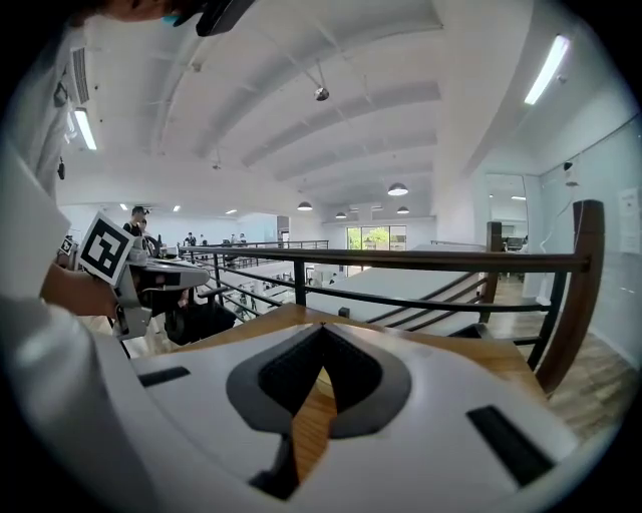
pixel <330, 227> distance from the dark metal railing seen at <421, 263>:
255.4 in
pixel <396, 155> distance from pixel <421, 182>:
75.4 in
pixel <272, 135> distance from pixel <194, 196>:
135.9 in
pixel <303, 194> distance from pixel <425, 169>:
192.6 in
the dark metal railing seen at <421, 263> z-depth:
22.5 in
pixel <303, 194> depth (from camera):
249.1 in
